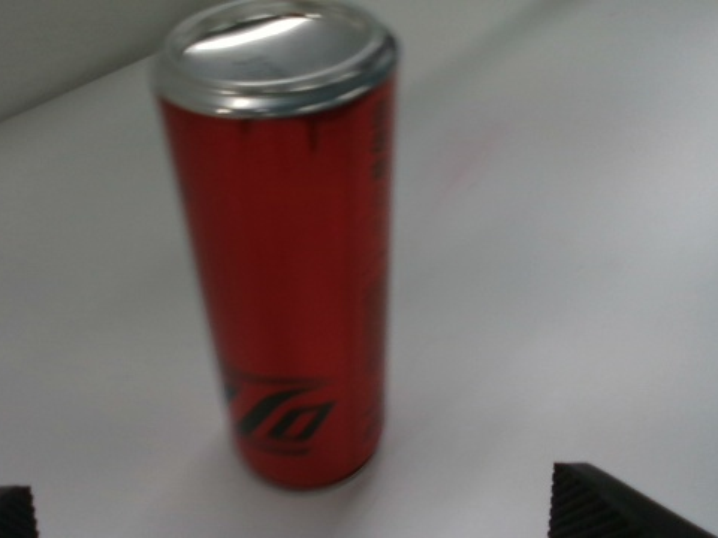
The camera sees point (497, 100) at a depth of 13.9 inches.
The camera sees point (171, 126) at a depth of 5.3 inches.
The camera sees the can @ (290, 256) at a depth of 5.8 inches.
